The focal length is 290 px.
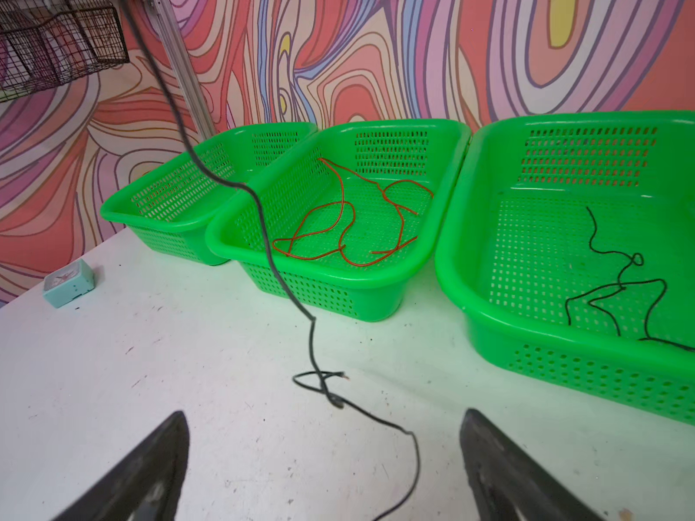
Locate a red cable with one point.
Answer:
[343,226]

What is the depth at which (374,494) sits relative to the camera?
0.712 feet

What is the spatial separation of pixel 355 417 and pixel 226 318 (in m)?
0.200

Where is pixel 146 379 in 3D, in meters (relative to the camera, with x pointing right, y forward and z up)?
(-0.227, 0.309, -0.126)

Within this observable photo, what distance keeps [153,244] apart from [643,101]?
0.717 metres

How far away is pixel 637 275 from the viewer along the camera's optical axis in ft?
1.074

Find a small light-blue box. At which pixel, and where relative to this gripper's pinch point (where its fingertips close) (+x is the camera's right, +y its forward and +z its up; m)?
(68, 281), offset (-0.429, 0.325, 0.019)

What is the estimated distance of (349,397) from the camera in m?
0.271

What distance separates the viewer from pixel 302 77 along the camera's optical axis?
58.6 centimetres

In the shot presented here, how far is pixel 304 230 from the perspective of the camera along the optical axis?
1.551ft

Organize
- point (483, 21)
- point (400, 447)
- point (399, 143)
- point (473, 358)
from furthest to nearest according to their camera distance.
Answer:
point (399, 143), point (483, 21), point (473, 358), point (400, 447)

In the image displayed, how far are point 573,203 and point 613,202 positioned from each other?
4.3cm

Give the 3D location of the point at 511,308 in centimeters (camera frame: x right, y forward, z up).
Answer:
(16.5, 31.4, -4.5)

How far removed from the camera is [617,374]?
20.9cm

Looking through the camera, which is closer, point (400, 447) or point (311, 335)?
point (400, 447)

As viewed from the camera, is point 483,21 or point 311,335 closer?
point 311,335

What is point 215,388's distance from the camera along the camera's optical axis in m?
0.292

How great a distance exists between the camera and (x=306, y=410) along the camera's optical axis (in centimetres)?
26.6

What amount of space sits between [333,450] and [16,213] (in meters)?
0.688

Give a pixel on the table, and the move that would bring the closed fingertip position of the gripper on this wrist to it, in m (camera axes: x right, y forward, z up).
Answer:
(54, 383), offset (-0.340, 0.223, -0.088)
